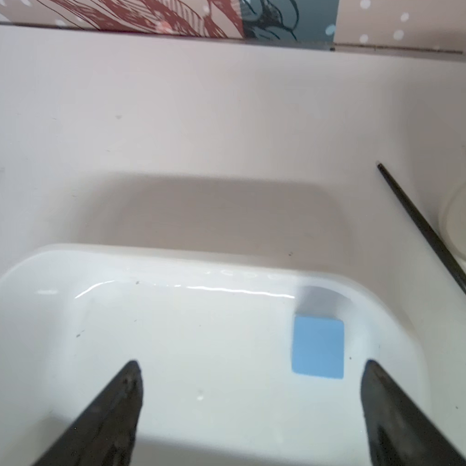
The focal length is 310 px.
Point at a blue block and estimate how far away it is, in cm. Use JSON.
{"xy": [317, 338], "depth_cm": 18.3}
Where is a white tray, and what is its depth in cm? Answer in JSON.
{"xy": [87, 307], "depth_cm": 23.2}
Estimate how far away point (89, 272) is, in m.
0.23
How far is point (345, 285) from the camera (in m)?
0.18
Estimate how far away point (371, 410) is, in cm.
8.8
